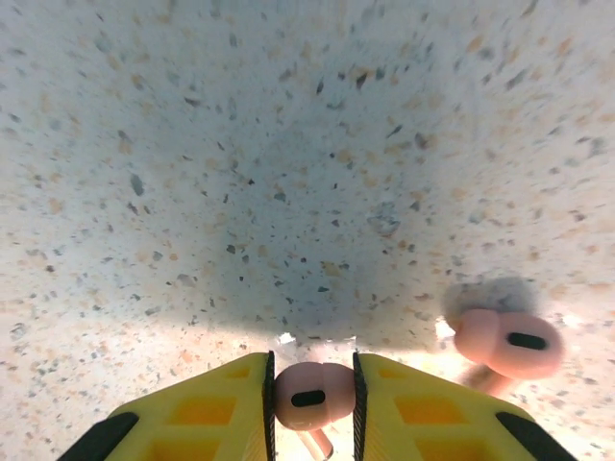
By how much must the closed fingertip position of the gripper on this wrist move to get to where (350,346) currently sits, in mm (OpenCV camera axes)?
(10, -4, 10)

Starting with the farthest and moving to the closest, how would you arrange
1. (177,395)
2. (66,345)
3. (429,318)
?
1. (66,345)
2. (429,318)
3. (177,395)

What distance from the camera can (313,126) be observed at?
0.086 meters

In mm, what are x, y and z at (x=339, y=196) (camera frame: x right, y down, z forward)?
(7, -9, 91)

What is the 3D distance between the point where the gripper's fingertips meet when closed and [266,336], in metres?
0.020

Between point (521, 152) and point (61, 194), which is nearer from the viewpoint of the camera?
point (521, 152)

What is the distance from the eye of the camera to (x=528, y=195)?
8.4cm

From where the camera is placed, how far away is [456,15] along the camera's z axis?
0.248 ft

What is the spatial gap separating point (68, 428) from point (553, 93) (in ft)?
0.574

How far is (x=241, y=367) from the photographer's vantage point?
0.267ft

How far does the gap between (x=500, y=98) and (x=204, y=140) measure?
67mm

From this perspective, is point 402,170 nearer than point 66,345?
Yes

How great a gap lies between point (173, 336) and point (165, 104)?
0.065 metres

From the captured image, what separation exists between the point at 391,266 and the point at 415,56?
0.158 ft

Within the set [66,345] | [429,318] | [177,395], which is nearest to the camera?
[177,395]

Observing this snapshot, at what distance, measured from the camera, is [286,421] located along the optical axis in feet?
0.278

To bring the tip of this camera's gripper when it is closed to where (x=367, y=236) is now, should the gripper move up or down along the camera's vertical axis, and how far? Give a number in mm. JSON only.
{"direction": "up", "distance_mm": 34}

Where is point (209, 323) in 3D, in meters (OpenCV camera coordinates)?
(-0.028, 0.025, 0.108)

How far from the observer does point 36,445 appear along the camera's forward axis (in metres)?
0.136

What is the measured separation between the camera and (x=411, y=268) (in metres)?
0.094

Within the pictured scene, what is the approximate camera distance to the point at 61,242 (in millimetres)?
107

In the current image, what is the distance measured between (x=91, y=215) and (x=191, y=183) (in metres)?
0.032

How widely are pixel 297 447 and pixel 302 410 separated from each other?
1.73 inches

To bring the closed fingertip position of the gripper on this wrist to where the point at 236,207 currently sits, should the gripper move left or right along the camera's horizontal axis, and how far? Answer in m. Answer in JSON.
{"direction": "left", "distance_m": 0.020}

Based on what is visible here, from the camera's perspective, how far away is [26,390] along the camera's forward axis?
0.419 ft

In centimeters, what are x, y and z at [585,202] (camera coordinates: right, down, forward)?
(6.2, -0.7, 8.3)

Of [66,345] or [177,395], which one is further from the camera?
[66,345]
